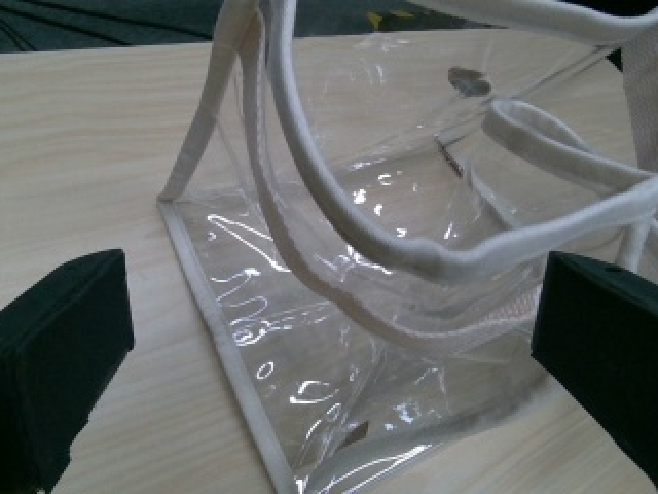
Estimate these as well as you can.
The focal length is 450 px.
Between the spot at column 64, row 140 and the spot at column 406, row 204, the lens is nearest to the spot at column 64, row 140.
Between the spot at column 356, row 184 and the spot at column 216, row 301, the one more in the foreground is the spot at column 216, row 301.
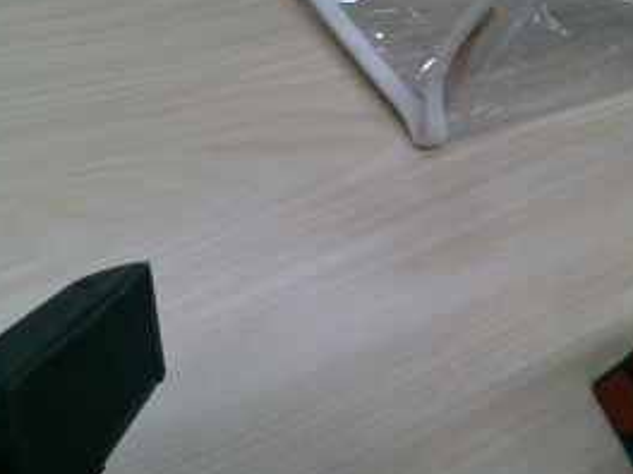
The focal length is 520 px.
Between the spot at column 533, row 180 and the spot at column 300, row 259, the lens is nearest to the spot at column 300, row 259.
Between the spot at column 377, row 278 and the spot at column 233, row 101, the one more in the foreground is the spot at column 377, row 278.
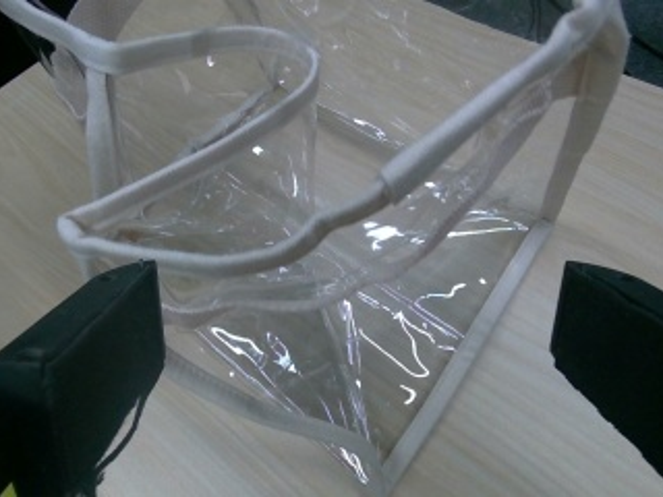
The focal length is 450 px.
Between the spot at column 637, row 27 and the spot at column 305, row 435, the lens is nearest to the spot at column 305, row 435.
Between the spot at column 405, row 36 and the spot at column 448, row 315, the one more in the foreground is the spot at column 448, row 315.
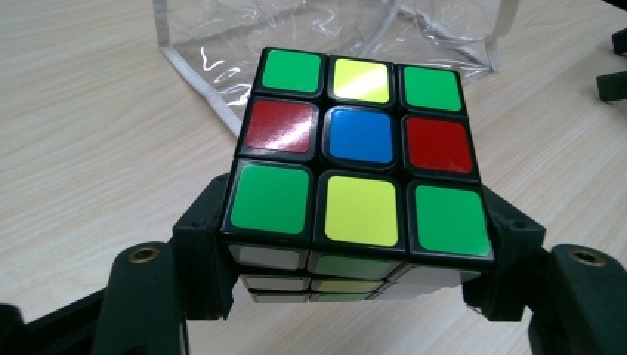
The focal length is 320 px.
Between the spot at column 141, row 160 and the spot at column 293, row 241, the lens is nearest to the spot at column 293, row 241.
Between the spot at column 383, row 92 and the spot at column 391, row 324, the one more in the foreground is the spot at column 383, row 92.
